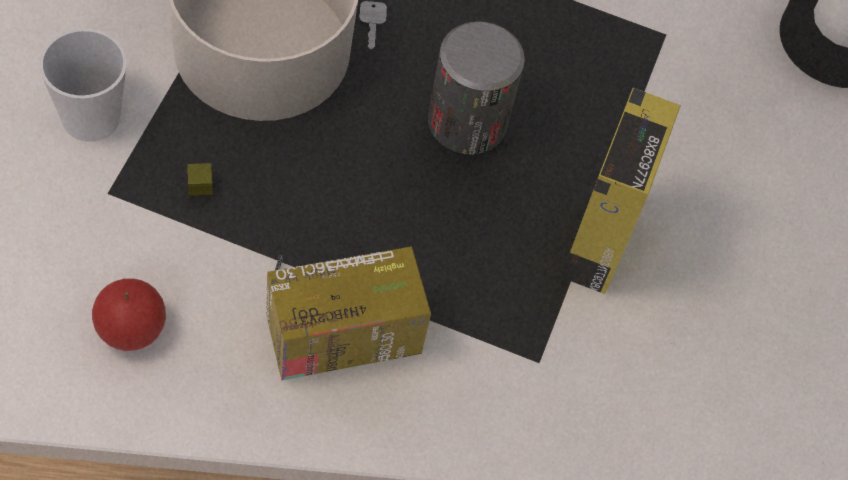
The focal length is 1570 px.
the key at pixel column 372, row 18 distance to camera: 1.50 meters
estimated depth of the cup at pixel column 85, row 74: 1.40 meters
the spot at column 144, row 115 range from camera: 1.43 meters
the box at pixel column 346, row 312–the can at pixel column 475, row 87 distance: 0.23 meters
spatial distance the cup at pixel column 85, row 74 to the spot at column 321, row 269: 0.31 meters
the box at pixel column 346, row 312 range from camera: 1.26 meters
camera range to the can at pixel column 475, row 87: 1.35 meters
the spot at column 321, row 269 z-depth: 1.28 meters
